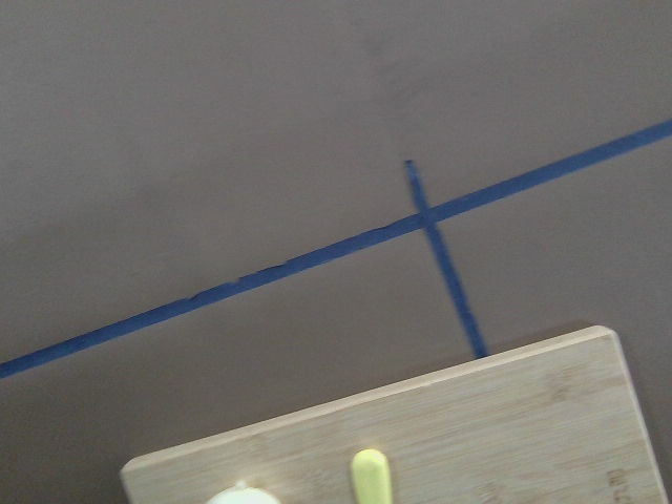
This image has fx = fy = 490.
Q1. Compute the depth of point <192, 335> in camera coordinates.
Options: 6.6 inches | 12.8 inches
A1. 12.8 inches

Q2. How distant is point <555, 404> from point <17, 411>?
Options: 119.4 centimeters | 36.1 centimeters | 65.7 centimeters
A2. 36.1 centimeters

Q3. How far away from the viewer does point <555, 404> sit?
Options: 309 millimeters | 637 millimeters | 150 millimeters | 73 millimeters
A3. 309 millimeters

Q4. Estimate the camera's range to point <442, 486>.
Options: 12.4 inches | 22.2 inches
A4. 12.4 inches

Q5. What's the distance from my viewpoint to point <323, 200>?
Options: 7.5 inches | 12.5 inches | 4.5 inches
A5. 12.5 inches

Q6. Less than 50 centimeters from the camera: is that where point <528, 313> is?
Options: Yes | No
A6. Yes

